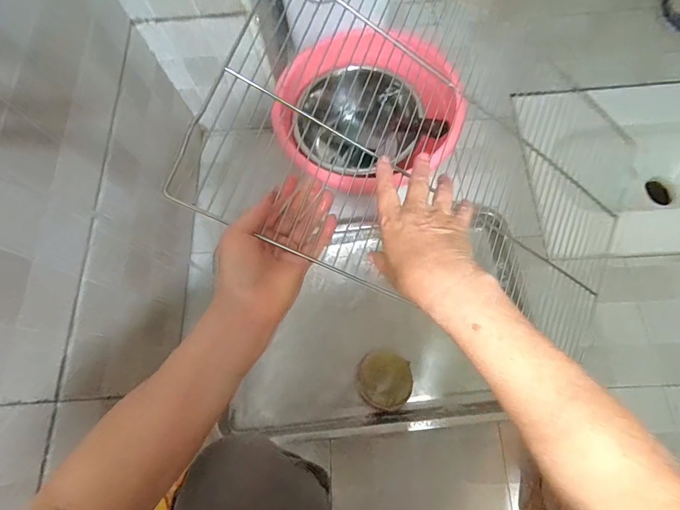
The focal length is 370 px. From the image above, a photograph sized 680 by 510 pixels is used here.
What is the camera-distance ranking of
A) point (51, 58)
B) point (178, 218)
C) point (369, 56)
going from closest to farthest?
point (51, 58), point (178, 218), point (369, 56)

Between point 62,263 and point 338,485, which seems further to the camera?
point 338,485

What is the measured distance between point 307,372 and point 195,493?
1.168 feet

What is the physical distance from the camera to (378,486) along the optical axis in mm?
640

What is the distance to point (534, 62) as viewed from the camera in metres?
1.070

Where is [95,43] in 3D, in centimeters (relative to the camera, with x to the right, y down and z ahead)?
(-35.5, -30.8, 53.9)

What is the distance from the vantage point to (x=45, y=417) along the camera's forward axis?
0.413 metres

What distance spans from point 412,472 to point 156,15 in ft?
2.911

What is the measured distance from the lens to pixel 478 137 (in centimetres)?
74.6

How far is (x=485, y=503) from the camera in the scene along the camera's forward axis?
0.623 meters

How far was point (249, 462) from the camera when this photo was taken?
0.352 meters

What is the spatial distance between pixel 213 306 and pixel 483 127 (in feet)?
2.174

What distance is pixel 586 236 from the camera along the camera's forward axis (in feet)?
2.444

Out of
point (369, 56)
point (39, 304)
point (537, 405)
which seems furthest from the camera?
point (369, 56)

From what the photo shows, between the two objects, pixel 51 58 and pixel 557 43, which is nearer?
pixel 51 58

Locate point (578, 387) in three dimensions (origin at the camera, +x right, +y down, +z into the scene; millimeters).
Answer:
(154, 86, 240)

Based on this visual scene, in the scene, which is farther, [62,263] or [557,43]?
[557,43]

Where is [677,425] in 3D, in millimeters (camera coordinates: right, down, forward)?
(582, 293, 640)

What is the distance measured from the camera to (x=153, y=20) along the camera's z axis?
62.2cm

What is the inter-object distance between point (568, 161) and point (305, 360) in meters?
0.669

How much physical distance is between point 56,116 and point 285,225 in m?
0.343

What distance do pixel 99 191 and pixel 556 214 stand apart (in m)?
0.809

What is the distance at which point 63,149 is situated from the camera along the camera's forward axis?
46.4 centimetres
